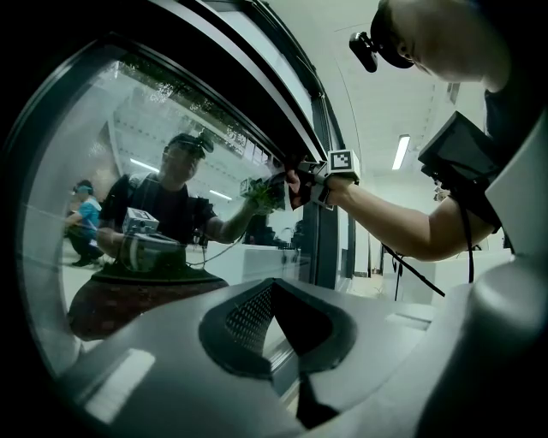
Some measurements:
Is pixel (347,128) or pixel (300,252) the nearer one? Tell me briefly.
Answer: Between pixel (300,252) and pixel (347,128), the nearer to the camera turns out to be pixel (300,252).
Guess how far pixel (295,275) is from the lens. Answer in mm. Tell me briefly.
Answer: Pixel (295,275) sits 526mm from the camera.
How far away from the viewer does pixel (332,233) sit in mm? Tell me briefly.
Answer: The depth of pixel (332,233) is 594mm.
Out of pixel (282,103) and pixel (291,271), which one is the farther away? Tell me briefly.
Answer: Of pixel (282,103) and pixel (291,271), the one with the larger depth is pixel (291,271).
